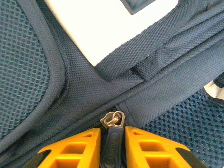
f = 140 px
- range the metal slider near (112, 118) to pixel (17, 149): 0.064 meters
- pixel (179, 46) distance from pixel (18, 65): 0.083 meters
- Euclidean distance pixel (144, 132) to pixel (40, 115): 0.056 meters
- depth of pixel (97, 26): 0.072 meters
